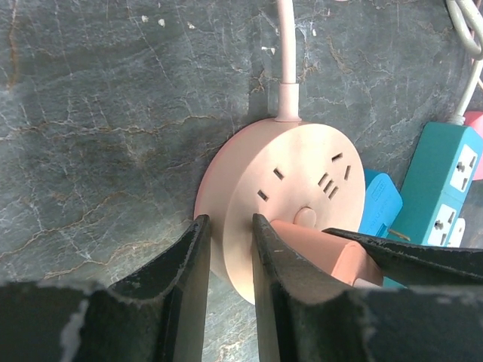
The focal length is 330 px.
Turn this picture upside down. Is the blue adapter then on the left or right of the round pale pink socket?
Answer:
left
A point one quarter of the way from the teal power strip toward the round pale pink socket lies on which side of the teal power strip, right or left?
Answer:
left
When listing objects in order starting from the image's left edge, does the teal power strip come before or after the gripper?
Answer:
after
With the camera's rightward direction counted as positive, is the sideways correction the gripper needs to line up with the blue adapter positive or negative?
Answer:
positive
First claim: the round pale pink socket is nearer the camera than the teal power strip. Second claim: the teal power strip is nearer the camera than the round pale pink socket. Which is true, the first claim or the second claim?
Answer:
the first claim
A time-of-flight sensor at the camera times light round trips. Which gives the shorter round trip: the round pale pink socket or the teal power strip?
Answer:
the round pale pink socket
